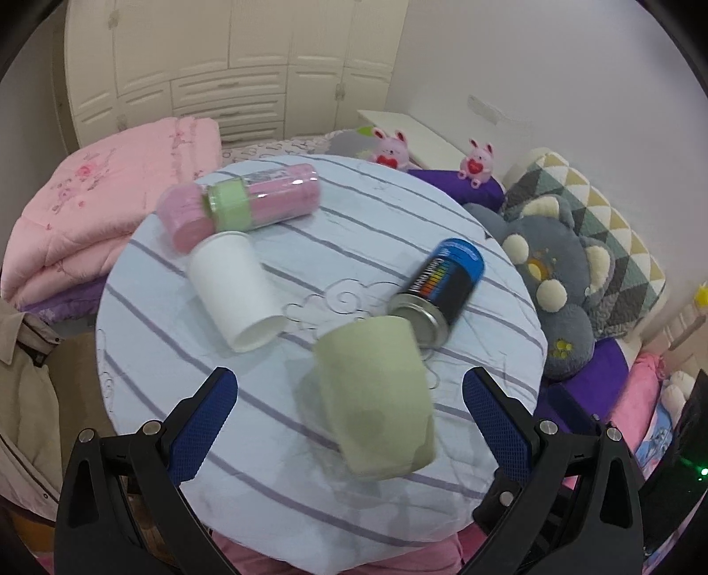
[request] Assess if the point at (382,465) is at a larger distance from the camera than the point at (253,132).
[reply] no
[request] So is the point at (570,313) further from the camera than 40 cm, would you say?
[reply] yes
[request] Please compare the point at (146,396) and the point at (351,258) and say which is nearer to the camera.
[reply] the point at (146,396)
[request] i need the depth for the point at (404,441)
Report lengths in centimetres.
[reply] 14.1 cm
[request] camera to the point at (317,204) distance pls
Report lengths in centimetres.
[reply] 32.4 cm
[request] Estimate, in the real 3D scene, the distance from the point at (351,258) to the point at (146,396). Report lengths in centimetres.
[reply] 25.7 cm
